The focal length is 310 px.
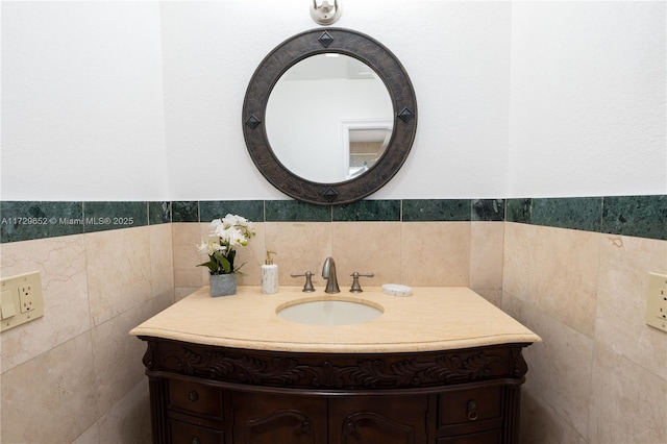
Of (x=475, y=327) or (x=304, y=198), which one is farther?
(x=304, y=198)

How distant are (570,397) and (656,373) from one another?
0.33 meters

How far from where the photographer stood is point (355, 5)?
124 cm

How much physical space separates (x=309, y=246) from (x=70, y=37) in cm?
101

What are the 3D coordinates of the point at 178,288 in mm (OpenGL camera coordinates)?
(-697, -298, -1378)

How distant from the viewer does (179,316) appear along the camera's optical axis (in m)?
1.01

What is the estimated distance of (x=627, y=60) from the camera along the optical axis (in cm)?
76

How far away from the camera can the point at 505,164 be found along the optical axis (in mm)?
1277

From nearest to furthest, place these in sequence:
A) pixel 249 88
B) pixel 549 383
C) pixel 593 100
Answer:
pixel 593 100
pixel 549 383
pixel 249 88

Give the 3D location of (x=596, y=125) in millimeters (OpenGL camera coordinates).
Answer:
(729, 267, -848)

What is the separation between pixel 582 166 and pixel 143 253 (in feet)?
5.01

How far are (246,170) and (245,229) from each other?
265 millimetres

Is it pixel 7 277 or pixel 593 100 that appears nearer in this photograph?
pixel 7 277

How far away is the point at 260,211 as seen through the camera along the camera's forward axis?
52.1 inches

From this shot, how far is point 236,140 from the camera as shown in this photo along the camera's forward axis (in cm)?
131

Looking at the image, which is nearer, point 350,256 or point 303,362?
point 303,362

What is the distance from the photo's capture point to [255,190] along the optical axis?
4.34 ft

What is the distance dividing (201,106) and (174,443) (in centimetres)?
123

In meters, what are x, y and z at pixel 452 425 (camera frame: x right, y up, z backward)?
(0.33, -0.57, -0.85)

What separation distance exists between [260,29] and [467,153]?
1000 mm

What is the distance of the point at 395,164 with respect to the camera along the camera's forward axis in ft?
4.15

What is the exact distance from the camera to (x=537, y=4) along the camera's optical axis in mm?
1088

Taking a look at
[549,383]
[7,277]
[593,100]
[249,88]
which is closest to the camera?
[7,277]
